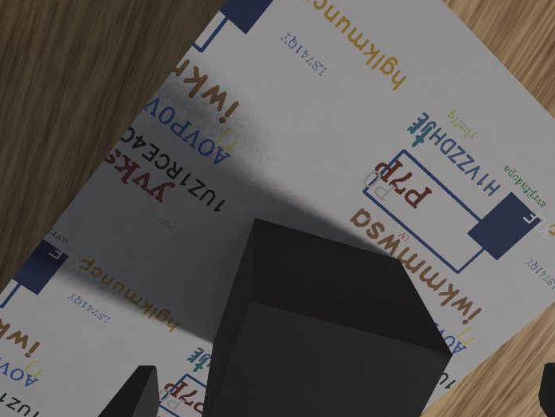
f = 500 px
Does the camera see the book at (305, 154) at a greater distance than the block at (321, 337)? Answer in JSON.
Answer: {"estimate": true}
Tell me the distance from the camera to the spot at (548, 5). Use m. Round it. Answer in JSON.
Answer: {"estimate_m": 0.17}
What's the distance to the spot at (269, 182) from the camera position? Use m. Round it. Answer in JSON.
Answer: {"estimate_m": 0.16}
